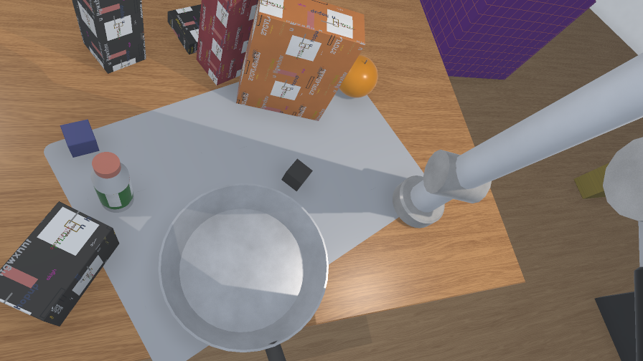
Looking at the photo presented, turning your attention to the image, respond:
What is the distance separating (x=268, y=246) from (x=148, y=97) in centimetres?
32.2

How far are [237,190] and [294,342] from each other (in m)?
0.881

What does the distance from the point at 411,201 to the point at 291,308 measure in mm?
285

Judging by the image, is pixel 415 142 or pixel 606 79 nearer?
pixel 606 79

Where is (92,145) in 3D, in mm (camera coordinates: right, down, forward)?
(-334, -52, 571)

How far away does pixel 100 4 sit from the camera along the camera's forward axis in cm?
53.1

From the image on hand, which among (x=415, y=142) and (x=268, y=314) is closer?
(x=268, y=314)

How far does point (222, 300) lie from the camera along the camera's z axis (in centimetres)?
56.4

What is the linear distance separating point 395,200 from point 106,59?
53.8 centimetres

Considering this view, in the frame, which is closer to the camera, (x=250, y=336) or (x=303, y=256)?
(x=250, y=336)

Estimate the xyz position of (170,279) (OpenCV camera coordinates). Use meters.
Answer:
(-0.204, 0.134, 0.531)

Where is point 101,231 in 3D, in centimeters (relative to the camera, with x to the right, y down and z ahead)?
(-27.0, 6.3, 48.1)

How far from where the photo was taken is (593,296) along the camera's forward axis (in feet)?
6.022

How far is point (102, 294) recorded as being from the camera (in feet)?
1.709

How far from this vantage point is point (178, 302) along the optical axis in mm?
524

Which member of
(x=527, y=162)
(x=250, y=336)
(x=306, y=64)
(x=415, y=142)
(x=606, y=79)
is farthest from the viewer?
(x=415, y=142)

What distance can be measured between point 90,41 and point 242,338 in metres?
0.517

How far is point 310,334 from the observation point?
1.337 metres

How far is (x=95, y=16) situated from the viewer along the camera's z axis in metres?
0.544

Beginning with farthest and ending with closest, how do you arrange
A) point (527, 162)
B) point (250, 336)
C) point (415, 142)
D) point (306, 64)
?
point (415, 142) → point (306, 64) → point (250, 336) → point (527, 162)

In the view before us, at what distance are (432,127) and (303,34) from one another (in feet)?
1.330

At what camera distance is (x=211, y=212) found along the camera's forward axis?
60.2cm

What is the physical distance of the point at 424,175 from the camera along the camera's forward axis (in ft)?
2.157
